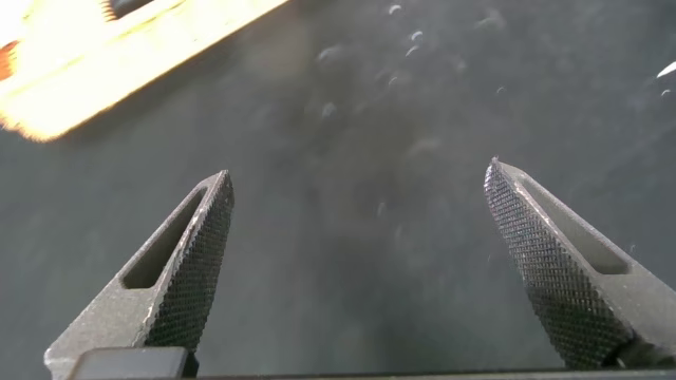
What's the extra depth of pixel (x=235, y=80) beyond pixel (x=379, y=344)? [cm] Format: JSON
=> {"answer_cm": 4.8}
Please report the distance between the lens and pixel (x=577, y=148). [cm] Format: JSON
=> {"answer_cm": 30.1}
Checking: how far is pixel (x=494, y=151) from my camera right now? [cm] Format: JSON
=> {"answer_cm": 30.0}
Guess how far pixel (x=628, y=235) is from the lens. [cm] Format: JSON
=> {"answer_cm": 28.7}
